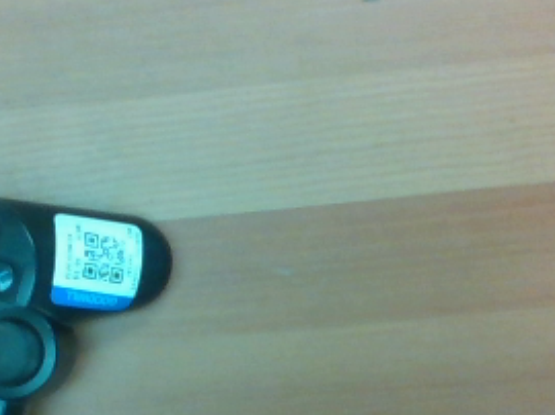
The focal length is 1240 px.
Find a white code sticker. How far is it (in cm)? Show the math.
Position in the image: (97, 253)
Endpoints: (91, 306), (100, 221)
Span in the image = sqrt((100 - 91)^2 + (306 - 221)^2) = 85 px
Real span: about 2.9 cm
Distance from the camera = focal length * real span / span in the image = 1240 * 2.9 / 85 = 42.3 cm
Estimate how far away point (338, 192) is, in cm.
45.0
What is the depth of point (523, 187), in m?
0.448
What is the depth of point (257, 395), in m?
0.450
